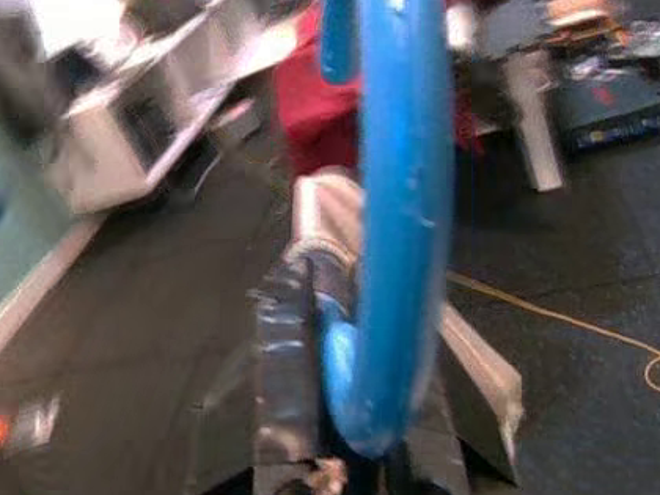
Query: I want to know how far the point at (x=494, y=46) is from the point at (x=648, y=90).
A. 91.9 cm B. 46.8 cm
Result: B
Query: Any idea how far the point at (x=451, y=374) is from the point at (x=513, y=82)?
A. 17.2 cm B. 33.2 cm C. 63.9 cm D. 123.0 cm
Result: D
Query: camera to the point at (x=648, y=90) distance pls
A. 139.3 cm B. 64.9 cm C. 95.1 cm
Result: A
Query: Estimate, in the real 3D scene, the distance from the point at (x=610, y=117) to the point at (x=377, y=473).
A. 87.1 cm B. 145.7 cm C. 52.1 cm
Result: B
